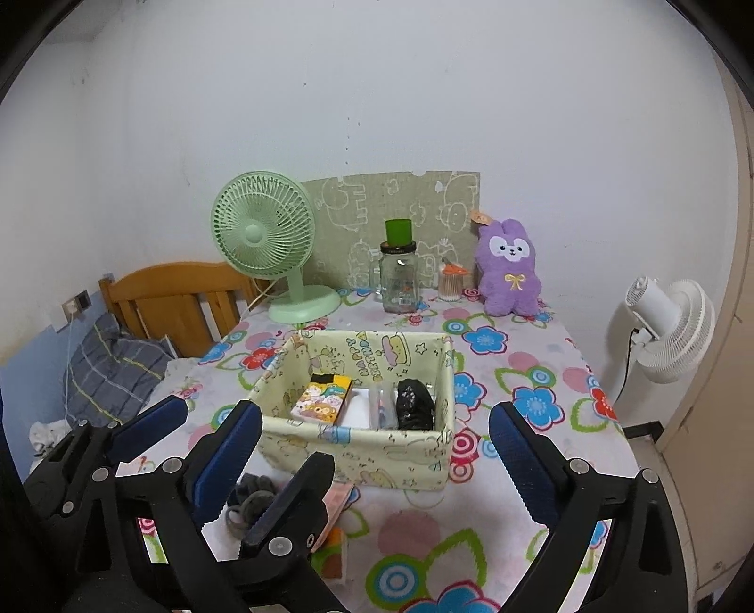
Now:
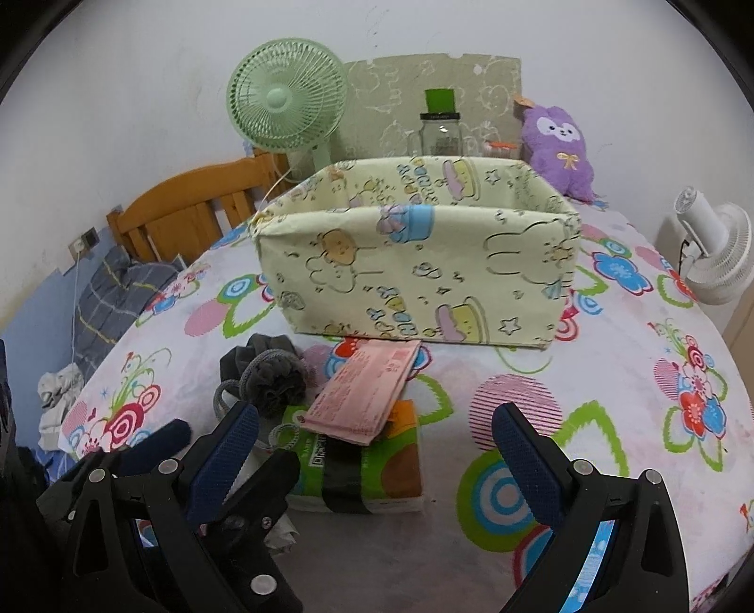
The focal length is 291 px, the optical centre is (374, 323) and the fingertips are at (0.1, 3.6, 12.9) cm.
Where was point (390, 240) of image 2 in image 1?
[326, 442]
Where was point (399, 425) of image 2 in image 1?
[332, 542]
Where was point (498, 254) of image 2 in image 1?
[393, 452]
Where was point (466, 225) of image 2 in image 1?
[370, 441]
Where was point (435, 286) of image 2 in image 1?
[357, 463]
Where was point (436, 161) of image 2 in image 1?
[376, 336]
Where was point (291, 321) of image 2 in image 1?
[270, 463]
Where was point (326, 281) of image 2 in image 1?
[291, 452]
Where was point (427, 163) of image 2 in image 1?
[369, 338]
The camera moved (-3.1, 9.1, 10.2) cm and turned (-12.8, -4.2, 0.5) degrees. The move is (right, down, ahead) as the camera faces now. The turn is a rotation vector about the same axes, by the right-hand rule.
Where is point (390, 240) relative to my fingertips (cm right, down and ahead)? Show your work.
In image 1: (326, 442)
Lens distortion: too large to triangulate
Estimated depth ~ 14.8 cm
Right of the camera = (x - centre x) * depth / focal length = (390 - 374) * 14.8 / 291 = 0.8 cm
Down from the camera = (y - centre y) * depth / focal length = (240 - 323) * 14.8 / 291 = -4.2 cm
From the fingertips = (right, down, depth) - fingertips = (0.8, -4.2, 14.8) - (0.1, 3.6, 12.9) = (0.7, -7.8, 1.9) cm
Between the fingers? no
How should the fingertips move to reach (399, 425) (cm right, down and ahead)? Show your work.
In image 1: (332, 542)
Lens distortion: too large to triangulate
Estimated depth ~ 13.3 cm
Right of the camera ~ 1.2 cm
Down from the camera ~ 4.9 cm
From the fingertips = (right, down, depth) - fingertips = (1.2, 4.9, 13.3) - (0.1, 3.6, 12.9) = (1.1, 1.3, 0.4) cm
Between the fingers? maybe
